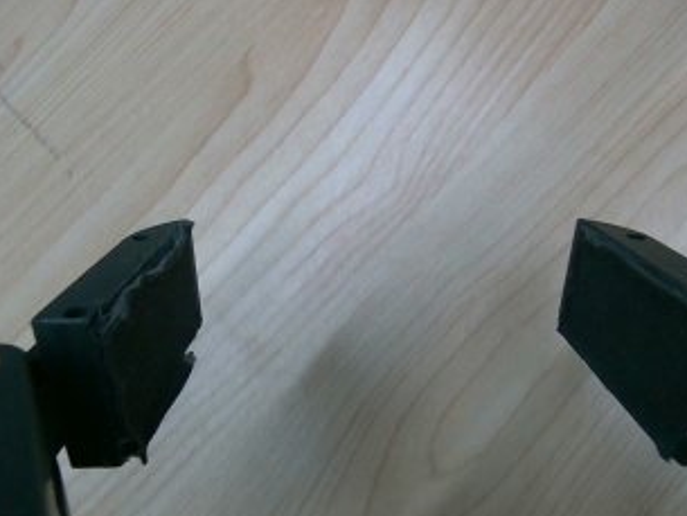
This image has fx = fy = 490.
What's the camera depth reading for the surface at column 57, row 140?
A: 5.2cm B: 9.5cm C: 17.4cm
Answer: C
How far do you reckon the surface at column 627, row 100 is from the surface at column 415, row 122?
A: 3.7cm B: 5.6cm C: 12.9cm D: 8.5cm
Answer: B
How much more remote from the camera is the surface at column 415, row 122 than the surface at column 516, row 426?
A: 7.4cm B: 3.3cm C: 2.2cm D: 5.0cm
Answer: B
Tell me the distance between the surface at column 224, row 210 and the surface at column 607, row 111.
A: 10.9cm B: 7.4cm
Answer: A
In this picture, how far from the camera is the surface at column 607, row 111?
A: 3.2cm B: 12.8cm C: 25.4cm D: 6.4cm
Answer: B
Looking at this photo, what's the depth of the surface at column 552, row 138?
A: 5.9cm B: 12.9cm
Answer: B
Please report the distance between the lens and the surface at column 627, row 100.
A: 3.1cm B: 26.0cm C: 6.3cm D: 12.8cm
Answer: D
how far away is the surface at column 224, row 210 from the camera in this shot
A: 14.6cm B: 44.6cm C: 77.8cm D: 25.5cm
Answer: A
